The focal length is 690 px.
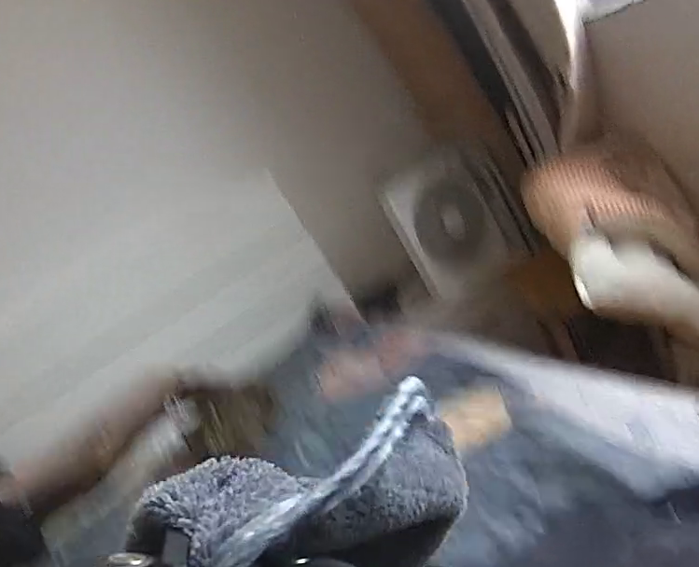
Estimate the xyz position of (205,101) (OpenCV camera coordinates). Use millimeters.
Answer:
(-404, -542, 1961)

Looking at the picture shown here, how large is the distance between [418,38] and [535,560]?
5.308ft

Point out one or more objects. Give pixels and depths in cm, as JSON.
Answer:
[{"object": "white fan", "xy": [450, 221], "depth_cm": 187.1}]

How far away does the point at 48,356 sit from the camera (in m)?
1.766

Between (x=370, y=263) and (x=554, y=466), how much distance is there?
1.322 meters

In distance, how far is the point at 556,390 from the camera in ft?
3.373

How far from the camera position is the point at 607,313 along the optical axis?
1.144m

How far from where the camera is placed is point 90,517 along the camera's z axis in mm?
1445

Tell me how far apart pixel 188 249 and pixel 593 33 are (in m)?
1.209

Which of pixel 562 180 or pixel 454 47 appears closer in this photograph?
pixel 562 180

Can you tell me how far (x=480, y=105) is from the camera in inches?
73.01

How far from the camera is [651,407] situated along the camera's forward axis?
2.817 feet

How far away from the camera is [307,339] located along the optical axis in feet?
6.337

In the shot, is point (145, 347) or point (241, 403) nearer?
point (241, 403)

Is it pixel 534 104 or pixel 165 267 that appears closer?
pixel 534 104

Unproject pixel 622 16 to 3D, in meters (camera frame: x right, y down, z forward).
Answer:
(0.593, -0.562, 1.305)

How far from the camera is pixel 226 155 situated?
1.975m

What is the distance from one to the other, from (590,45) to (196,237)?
1164 millimetres
